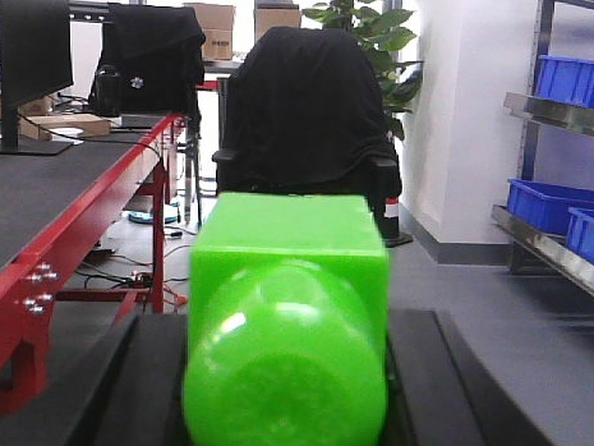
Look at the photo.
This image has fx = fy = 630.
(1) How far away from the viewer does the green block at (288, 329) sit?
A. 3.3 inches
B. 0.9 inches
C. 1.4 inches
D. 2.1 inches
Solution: A.
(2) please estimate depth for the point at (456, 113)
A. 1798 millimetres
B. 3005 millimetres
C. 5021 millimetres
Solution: B.
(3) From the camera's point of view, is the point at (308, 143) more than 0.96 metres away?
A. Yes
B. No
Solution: A.
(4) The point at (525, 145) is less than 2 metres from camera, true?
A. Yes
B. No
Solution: B.
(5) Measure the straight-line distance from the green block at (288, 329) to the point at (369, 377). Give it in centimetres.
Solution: 1.3 centimetres
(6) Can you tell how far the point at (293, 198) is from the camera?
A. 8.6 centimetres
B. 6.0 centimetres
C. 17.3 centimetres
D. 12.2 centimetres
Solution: D.
